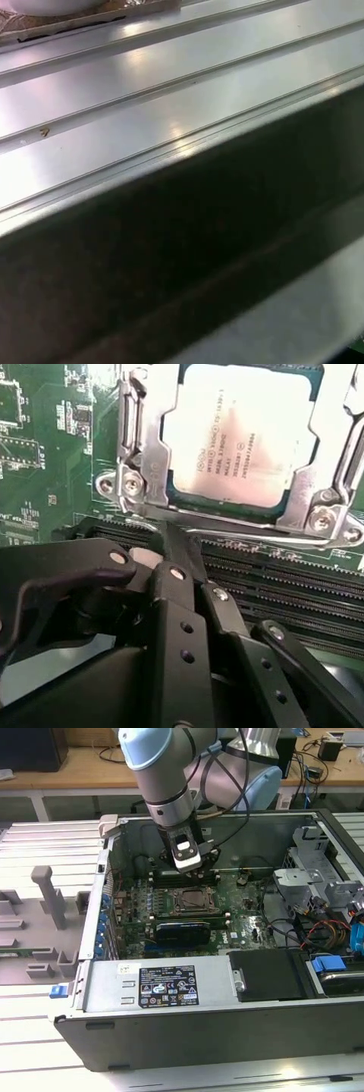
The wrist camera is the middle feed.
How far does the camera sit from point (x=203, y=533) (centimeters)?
16
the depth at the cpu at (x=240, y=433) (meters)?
0.13
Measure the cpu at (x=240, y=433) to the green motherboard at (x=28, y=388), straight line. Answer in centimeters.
8
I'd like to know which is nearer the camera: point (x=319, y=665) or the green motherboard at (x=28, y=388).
point (x=319, y=665)
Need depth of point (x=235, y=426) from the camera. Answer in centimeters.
13
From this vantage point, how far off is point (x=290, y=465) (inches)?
5
